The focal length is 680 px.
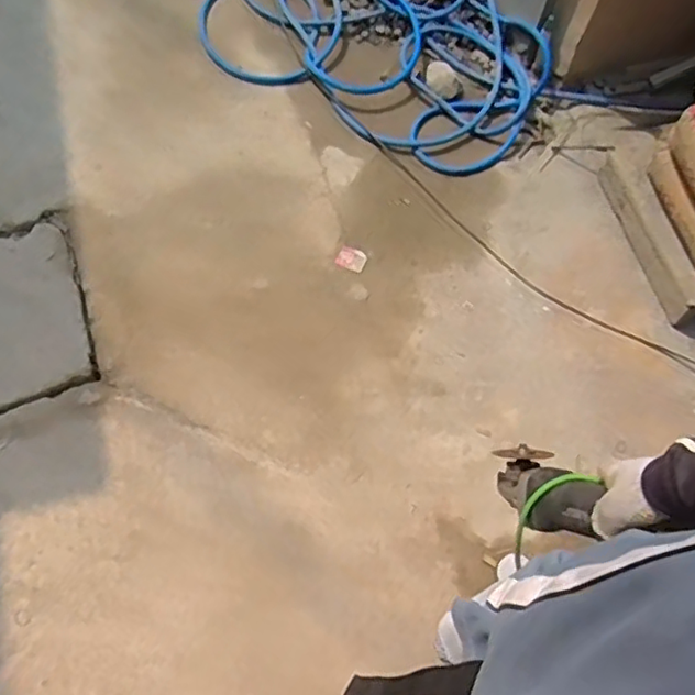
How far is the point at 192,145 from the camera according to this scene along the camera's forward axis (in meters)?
1.89

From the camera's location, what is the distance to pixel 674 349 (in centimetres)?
160.8

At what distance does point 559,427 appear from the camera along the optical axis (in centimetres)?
159.5

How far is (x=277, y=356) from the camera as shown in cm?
167.2

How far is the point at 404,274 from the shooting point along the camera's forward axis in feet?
5.75

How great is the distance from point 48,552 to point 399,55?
160.0 centimetres

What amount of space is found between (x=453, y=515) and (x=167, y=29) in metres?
1.64

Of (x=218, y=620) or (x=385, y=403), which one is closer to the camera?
(x=218, y=620)

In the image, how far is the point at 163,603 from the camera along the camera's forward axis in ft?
4.65

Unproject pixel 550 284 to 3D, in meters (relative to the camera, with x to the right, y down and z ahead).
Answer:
(0.508, -0.158, 1.709)

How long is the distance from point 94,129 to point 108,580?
47.96 inches

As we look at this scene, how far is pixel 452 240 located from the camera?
1794mm

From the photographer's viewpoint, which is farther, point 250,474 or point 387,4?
point 387,4

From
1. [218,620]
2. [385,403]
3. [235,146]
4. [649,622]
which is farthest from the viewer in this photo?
[235,146]

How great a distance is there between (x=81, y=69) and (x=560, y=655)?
204.3 cm

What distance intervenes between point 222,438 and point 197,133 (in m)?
0.89

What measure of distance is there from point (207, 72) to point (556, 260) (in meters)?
1.14

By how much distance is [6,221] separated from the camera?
1809mm

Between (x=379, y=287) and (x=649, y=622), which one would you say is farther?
(x=379, y=287)

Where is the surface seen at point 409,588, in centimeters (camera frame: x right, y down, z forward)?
(13.2, 51.1, 144.6)

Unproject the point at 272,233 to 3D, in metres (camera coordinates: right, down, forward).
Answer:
(-0.195, -0.295, 1.771)

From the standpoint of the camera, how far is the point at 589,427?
5.208ft

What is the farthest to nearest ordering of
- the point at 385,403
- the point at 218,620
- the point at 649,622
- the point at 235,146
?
the point at 235,146
the point at 385,403
the point at 218,620
the point at 649,622
